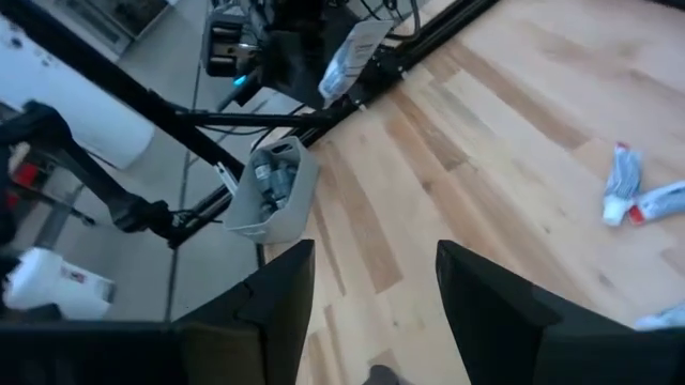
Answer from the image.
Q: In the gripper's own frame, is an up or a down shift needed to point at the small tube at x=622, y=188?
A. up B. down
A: B
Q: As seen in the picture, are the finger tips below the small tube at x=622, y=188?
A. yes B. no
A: A
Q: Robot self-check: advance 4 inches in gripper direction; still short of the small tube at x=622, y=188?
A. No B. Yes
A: B
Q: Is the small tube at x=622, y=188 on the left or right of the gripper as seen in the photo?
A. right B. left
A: A
